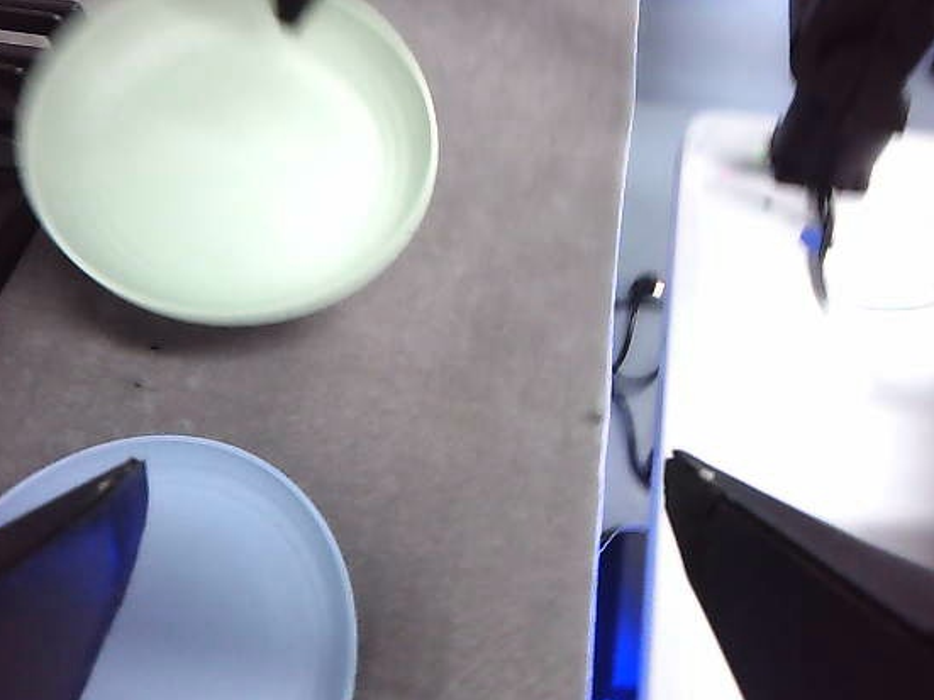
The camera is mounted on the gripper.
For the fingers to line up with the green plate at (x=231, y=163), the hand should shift 9.7 centimeters to the left.
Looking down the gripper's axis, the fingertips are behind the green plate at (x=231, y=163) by 31.2 centimeters.
